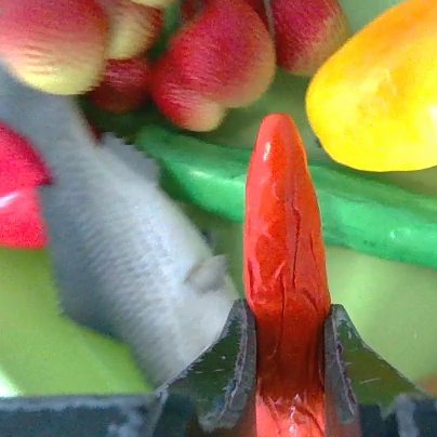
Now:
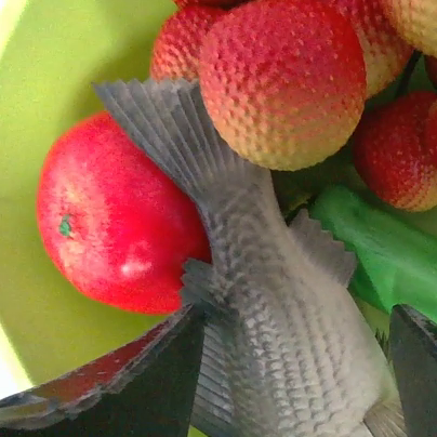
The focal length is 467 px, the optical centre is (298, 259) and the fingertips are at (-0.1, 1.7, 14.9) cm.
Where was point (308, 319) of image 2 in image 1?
[130, 210]
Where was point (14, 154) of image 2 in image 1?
out of view
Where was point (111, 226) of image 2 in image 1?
out of view
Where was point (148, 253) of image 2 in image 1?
[8, 187]
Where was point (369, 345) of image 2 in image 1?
[183, 225]
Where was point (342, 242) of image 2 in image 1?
[154, 158]
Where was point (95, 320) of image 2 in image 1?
out of view
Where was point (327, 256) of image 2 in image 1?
[135, 164]
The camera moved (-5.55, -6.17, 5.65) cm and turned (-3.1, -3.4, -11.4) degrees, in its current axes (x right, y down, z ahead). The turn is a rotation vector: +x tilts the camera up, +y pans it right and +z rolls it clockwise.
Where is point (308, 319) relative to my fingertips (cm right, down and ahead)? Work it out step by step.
In image 1: (130, 210)
Lens distortion: small
Without the rotation = (130, 210) rotated by (3.1, 3.4, 11.4) degrees = (174, 156)
Shift in y = 156 - 319 = -163 px
Pixels from centre = 156 - 259 = -103 px
Depth = (focal length * move down - pixels from centre * move ahead) / shift = (467 * (-6.17) - (-103) * 5.65) / (-163) = (-2881.39 - (-581.95)) / (-163) = -2299.44 / (-163) = 14.1 cm
Right of the camera = (x - centre x) * depth / focal length = (308 - 298) * 14.1 / 467 = 0.3 cm
Down from the camera = (y - centre y) * depth / focal length = (319 - 259) * 14.1 / 467 = 1.8 cm
From the fingertips = (right, down, depth) - fingertips = (0.3, 1.8, 14.1) - (-0.1, 1.7, 14.9) = (0.4, 0.1, -0.8) cm
If I closed now, would that point be between the fingertips? yes
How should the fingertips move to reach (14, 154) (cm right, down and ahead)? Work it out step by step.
In image 1: out of view, so can't triangulate
Estimated depth ≈ 16.1 cm
Right of the camera = (x - centre x) * depth / focal length = (14 - 298) * 16.1 / 467 = -9.8 cm
Down from the camera = (y - centre y) * depth / focal length = (154 - 259) * 16.1 / 467 = -3.6 cm
From the fingertips = (right, down, depth) - fingertips = (-9.8, -3.6, 16.1) - (-0.1, 1.7, 14.9) = (-9.7, -5.3, 1.2) cm
If I closed now, would that point be between the fingertips? no
